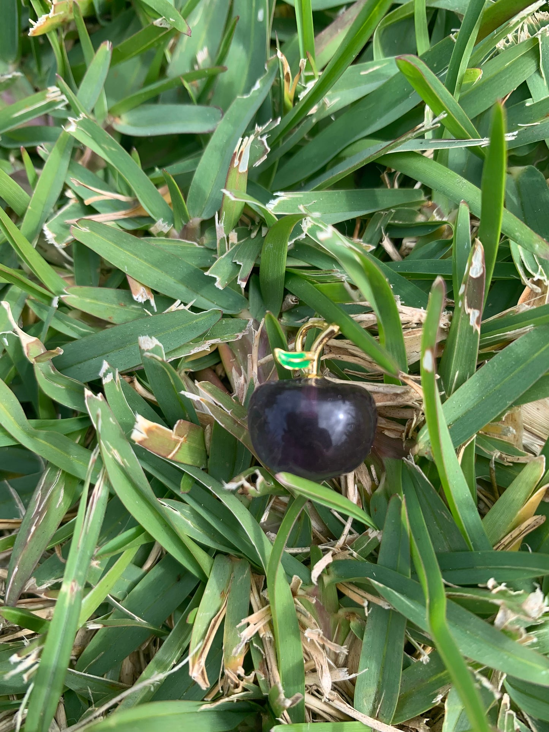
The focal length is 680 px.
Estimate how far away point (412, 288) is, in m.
0.13
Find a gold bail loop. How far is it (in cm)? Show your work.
Position in the image: (307, 356)
Edge pixels: (288, 368), (332, 323)
Size in pixels = √((332 − 288)² + (368 − 323)²) = 63 px
True size ≈ 1.0 cm
Distance from the camera = focal length × true size ÷ size in pixels = 680 × 1.0 ÷ 63 = 10.8 cm
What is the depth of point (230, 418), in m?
0.12
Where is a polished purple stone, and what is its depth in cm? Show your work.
Position in the image: (311, 426)
Edge pixels: (248, 423), (374, 430)
Size in pixels = √((374 − 248)² + (430 − 423)²) = 126 px
True size ≈ 1.9 cm
Distance from the camera = focal length × true size ÷ size in pixels = 680 × 1.9 ÷ 126 = 10.3 cm
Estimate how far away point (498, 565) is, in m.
0.11
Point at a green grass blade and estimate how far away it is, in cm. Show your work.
Position in the image: (440, 433)
Edge pixels: (436, 280), (471, 547)
Size in pixels = √((471 − 436)² + (547 − 280)²) = 269 px
True size ≈ 4.2 cm
Distance from the camera = focal length × true size ÷ size in pixels = 680 × 4.2 ÷ 269 = 10.6 cm
